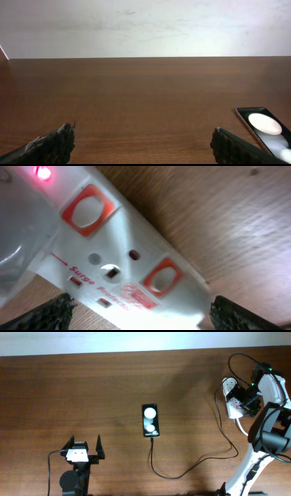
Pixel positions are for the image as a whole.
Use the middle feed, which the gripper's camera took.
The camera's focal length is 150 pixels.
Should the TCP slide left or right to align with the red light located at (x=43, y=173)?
Left

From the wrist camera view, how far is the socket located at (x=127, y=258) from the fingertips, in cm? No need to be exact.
3 cm

